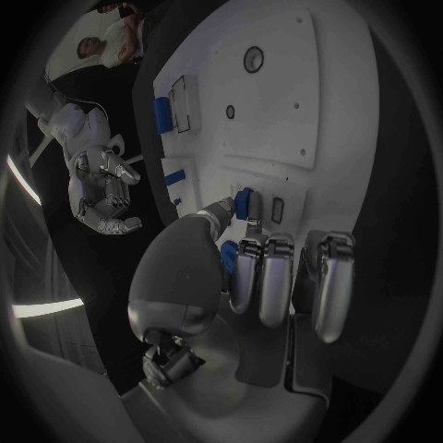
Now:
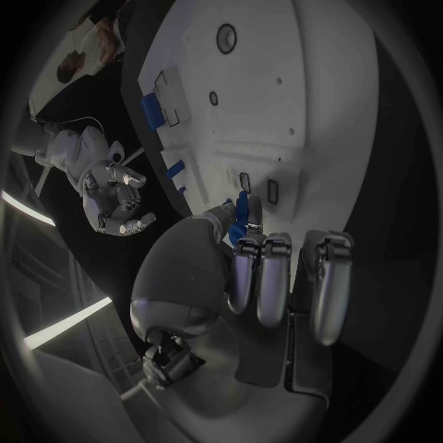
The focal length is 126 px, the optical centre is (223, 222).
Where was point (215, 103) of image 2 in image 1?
[231, 117]
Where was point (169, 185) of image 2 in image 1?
[162, 196]
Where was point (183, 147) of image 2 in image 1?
[186, 157]
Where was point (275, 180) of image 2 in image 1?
[281, 198]
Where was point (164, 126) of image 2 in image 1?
[171, 133]
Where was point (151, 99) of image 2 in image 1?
[164, 103]
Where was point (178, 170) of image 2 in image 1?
[177, 179]
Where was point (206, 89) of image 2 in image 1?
[224, 102]
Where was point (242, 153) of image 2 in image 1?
[249, 170]
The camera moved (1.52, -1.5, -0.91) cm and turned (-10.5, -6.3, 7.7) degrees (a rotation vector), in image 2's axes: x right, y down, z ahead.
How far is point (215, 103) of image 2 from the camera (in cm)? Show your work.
Same point in image 1: (231, 117)
Lens distortion: too large to triangulate
Estimated depth ≈ 10.9 cm
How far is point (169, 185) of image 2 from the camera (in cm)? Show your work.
Same point in image 1: (162, 196)
Lens distortion: too large to triangulate
Estimated depth ≈ 46.4 cm
